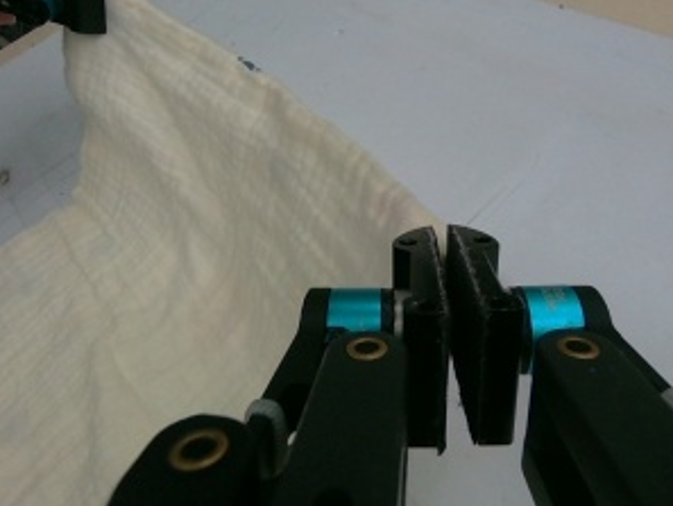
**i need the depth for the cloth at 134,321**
Roughly 0.26m

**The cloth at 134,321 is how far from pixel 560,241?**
Roughly 0.21m

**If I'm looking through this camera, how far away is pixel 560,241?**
Roughly 0.20m

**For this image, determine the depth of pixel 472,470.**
Roughly 0.17m

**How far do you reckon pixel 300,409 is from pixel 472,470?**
Roughly 0.12m

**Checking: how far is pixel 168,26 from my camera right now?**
Roughly 0.25m

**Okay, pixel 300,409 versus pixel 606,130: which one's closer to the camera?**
Pixel 300,409

